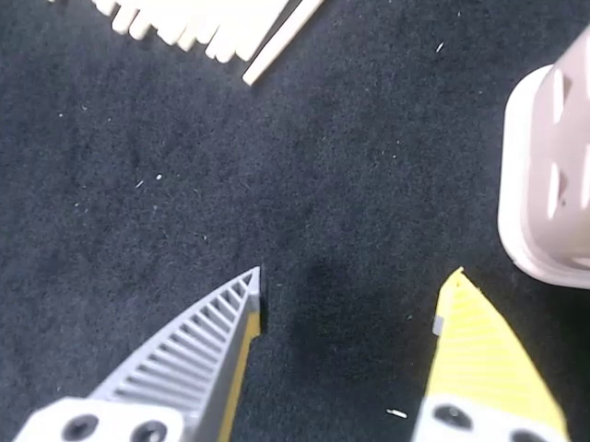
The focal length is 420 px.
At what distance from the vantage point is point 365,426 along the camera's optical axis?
0.144 meters

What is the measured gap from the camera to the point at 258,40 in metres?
0.167

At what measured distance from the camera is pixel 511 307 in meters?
0.144

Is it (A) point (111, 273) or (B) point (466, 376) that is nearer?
(B) point (466, 376)

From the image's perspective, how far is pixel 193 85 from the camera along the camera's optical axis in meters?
0.171

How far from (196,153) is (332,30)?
0.073 m

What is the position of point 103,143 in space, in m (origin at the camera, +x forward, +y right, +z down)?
(0.172, -0.078, -0.032)

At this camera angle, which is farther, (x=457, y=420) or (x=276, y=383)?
(x=276, y=383)

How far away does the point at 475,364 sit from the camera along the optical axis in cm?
8.8

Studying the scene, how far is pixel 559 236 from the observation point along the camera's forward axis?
11.4cm

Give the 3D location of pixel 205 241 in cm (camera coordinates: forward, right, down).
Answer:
(16.0, -3.4, 0.8)

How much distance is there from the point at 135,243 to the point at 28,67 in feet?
0.310

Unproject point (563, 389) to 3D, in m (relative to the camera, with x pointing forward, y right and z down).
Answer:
(0.138, 0.089, 0.056)

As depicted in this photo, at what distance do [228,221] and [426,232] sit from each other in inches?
2.91

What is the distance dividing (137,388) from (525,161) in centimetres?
13.3

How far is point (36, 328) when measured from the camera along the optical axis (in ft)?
0.537

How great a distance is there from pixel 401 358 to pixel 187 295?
0.267 feet

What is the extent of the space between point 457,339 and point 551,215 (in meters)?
0.049

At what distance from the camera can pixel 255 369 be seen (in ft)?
0.496

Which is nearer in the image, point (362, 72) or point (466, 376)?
point (466, 376)

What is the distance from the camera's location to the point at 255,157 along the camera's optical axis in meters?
0.163
